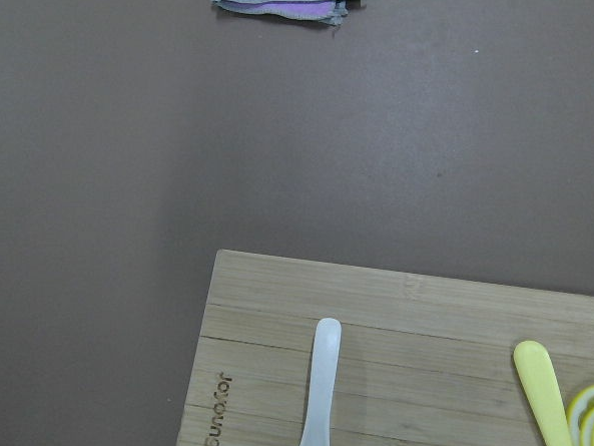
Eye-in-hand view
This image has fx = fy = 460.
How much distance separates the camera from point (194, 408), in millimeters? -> around 310 millimeters
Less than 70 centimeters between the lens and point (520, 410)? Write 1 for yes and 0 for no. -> 1
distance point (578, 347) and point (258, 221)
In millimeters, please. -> around 241 millimeters
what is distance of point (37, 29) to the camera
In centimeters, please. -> around 43.6 centimeters
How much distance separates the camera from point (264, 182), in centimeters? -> around 37.5 centimeters
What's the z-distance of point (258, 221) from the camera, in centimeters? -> around 36.5 centimeters
